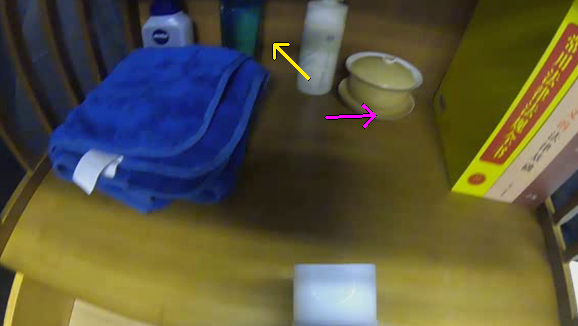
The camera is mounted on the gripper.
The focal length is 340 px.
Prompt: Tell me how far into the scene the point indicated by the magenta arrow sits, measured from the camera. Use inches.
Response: 16.5 inches

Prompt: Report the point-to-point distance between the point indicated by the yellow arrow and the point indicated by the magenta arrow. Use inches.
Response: 7.2 inches

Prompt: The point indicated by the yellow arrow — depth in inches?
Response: 17.7 inches

